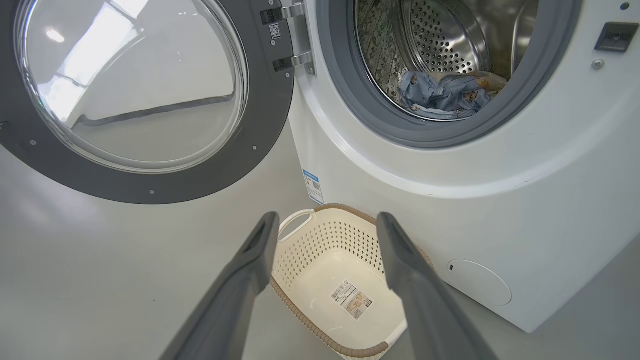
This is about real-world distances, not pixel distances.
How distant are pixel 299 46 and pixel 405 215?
1.143ft

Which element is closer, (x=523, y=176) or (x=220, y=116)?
(x=523, y=176)

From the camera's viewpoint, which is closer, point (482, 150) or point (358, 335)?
point (482, 150)

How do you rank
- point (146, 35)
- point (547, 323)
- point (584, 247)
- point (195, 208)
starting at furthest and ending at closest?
point (195, 208), point (547, 323), point (146, 35), point (584, 247)

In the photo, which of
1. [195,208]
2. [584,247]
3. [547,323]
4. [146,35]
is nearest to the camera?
[584,247]

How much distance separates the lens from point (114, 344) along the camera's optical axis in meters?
0.51

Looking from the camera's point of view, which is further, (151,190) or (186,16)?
(151,190)

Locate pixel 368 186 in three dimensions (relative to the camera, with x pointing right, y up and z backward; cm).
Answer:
(9.7, -1.4, -48.0)

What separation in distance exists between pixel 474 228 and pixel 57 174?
61.3 cm

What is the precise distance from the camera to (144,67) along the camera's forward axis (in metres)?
0.32

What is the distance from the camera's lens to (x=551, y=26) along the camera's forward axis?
0.637 ft

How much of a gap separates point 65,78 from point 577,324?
2.712 feet

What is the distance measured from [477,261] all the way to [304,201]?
47.1 centimetres

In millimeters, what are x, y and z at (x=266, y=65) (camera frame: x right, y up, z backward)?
(-85, 187, -399)

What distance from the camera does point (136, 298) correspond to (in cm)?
58.7

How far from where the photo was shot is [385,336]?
0.42 meters

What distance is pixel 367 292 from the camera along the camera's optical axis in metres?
0.49

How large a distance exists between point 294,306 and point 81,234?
2.930 ft

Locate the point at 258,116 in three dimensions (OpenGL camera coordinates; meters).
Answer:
(-0.108, 0.113, -0.438)

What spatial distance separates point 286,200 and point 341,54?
1.531ft

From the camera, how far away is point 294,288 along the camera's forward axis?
524 millimetres

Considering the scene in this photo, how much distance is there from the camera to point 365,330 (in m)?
0.43

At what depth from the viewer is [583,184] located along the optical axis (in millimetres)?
221
